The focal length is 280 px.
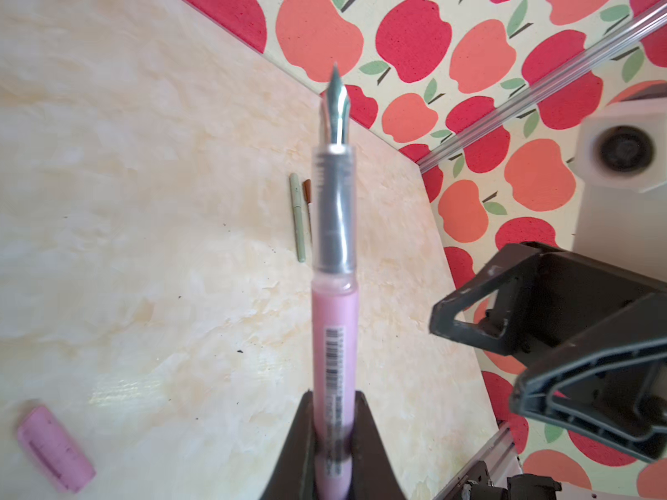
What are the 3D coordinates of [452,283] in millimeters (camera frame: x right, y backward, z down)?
(327, -775, 85)

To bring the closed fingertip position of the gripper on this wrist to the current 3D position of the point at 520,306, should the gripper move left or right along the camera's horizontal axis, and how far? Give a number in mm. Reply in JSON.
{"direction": "right", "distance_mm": 116}

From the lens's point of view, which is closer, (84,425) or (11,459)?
(11,459)

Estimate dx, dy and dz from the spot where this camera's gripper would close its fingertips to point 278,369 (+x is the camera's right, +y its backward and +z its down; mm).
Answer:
(-61, -227, 79)

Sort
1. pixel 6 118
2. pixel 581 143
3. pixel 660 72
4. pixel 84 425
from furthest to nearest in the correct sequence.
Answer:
pixel 660 72
pixel 6 118
pixel 84 425
pixel 581 143

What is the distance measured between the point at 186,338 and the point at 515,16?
2.663 feet

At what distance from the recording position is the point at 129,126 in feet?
0.961

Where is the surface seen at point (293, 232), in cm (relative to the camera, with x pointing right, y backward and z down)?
(-6.0, -41.2, -2.4)

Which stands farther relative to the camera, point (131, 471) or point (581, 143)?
point (131, 471)

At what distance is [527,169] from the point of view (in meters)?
0.749

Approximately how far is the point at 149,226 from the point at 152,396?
146 millimetres

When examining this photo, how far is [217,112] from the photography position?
15.15 inches

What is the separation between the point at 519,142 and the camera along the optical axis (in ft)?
2.521

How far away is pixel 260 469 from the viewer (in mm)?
274

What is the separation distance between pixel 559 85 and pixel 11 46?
3.308ft

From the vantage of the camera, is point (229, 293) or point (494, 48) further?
point (494, 48)

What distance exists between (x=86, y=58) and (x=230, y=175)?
17.4cm

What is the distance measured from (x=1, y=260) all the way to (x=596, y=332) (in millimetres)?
349

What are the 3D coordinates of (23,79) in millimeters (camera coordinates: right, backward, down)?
(-273, -241, -141)

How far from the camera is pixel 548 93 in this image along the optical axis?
72.9 centimetres

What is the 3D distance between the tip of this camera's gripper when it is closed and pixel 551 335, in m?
0.149

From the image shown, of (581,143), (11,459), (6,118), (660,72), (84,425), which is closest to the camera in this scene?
(581,143)

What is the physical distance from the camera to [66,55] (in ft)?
0.892

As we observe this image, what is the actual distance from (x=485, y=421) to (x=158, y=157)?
30.73 inches

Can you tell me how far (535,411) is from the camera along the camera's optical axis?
106 millimetres

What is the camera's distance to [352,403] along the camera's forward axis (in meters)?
0.075

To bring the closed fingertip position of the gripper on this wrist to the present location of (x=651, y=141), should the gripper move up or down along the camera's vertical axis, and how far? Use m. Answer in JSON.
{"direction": "up", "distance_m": 0.090}
